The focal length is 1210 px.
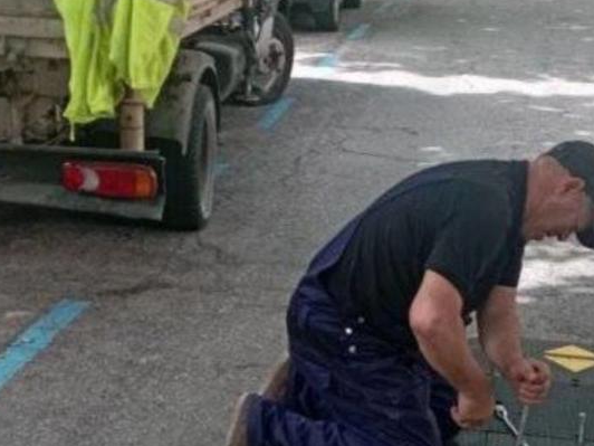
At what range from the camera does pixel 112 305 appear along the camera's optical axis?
201 inches

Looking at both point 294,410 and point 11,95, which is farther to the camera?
point 11,95

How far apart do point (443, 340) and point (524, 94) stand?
719 centimetres

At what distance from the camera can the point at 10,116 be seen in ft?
16.6

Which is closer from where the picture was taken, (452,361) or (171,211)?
(452,361)

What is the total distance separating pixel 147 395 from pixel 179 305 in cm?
87

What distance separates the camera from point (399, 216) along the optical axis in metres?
3.21

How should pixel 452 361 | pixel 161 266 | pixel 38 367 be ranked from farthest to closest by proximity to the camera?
pixel 161 266, pixel 38 367, pixel 452 361

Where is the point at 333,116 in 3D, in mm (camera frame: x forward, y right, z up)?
(8969, 271, 791)

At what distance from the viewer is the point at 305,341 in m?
3.57

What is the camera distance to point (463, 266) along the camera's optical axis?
10.0 feet

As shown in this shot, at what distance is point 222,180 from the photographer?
7093 millimetres

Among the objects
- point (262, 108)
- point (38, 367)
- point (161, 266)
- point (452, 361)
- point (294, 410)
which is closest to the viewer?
point (452, 361)

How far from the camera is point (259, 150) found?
7.88 meters

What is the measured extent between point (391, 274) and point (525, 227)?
0.38m

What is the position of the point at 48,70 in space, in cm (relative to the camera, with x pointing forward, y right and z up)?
(493, -101, 62)

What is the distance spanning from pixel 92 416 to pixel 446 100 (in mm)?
6094

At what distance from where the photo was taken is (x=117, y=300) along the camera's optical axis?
5.17 m

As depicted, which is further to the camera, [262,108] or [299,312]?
[262,108]

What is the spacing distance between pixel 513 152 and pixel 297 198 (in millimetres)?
1882

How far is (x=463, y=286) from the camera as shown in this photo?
10.1ft

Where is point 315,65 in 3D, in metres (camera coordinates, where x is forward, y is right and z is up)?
(11.20, 0.17, 1.47)

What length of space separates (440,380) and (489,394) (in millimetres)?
412
